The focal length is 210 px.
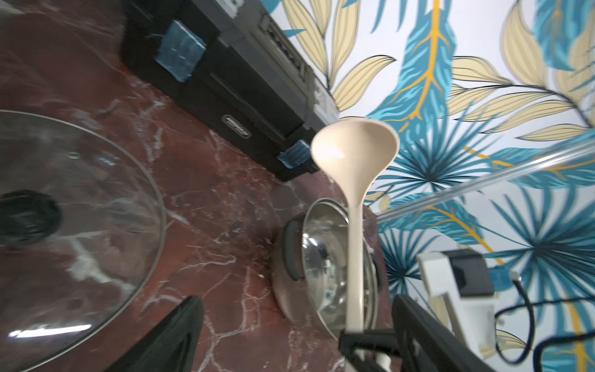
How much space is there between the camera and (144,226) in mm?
286

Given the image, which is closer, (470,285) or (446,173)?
(470,285)

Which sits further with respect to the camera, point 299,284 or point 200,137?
point 200,137

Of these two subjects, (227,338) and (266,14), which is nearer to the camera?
(227,338)

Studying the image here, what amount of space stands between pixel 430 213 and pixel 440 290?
0.875m

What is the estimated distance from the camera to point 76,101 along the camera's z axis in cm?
27.9

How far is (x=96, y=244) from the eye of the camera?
0.244 meters

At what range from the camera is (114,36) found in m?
0.350

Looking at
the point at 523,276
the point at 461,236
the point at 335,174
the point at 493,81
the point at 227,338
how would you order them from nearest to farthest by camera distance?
the point at 335,174 → the point at 227,338 → the point at 493,81 → the point at 523,276 → the point at 461,236

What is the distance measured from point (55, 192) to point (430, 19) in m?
0.707

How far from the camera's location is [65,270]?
219 mm

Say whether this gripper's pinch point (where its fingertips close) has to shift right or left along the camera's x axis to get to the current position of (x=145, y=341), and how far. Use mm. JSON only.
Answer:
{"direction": "left", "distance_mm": 48}

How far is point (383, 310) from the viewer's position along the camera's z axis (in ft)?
2.374

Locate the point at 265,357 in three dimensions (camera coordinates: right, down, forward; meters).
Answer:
(-0.053, 0.271, 0.348)

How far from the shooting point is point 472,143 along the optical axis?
0.706 metres

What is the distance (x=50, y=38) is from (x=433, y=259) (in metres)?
0.524

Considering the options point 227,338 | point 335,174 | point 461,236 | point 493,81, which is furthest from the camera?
point 461,236

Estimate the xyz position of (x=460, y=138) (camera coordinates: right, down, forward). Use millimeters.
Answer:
(547, -147, 694)

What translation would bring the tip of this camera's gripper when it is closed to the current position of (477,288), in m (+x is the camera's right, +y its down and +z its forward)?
(0.140, 0.025, 0.066)

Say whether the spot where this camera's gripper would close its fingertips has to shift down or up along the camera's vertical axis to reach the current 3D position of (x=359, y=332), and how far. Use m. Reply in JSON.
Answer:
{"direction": "down", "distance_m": 0.083}

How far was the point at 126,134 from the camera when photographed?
31.0cm

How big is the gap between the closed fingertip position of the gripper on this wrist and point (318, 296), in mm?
447

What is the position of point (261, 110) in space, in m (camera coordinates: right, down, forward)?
(-0.065, -0.128, 0.382)

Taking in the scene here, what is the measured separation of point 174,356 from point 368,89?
63.9cm

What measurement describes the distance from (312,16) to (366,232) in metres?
0.705

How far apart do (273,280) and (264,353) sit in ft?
0.352

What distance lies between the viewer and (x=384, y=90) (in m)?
0.582
